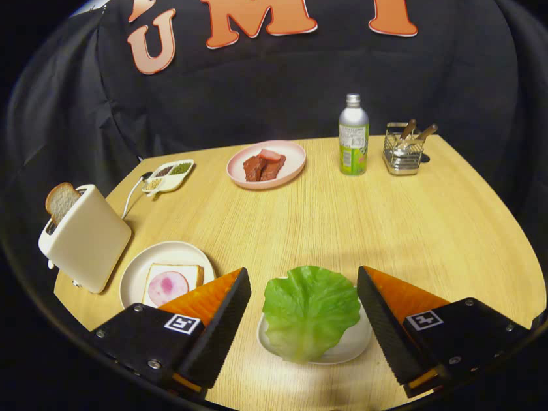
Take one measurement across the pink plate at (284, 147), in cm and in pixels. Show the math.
Physical span ~ 20.3 cm
Opposite edges: (228, 173), (305, 156)
Apparent span = sqrt((305 - 228)**2 + (173 - 156)**2) = 79 px
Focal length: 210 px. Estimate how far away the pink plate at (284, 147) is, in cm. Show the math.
Depth = focal length * physical span / apparent span = 210 * 20.3 / 79 = 54.0 cm
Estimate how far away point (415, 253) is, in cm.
28.0
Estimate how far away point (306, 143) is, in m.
0.629
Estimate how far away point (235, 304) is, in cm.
10.1
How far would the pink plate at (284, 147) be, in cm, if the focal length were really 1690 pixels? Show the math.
Depth = focal length * physical span / apparent span = 1690 * 20.3 / 79 = 434.3 cm
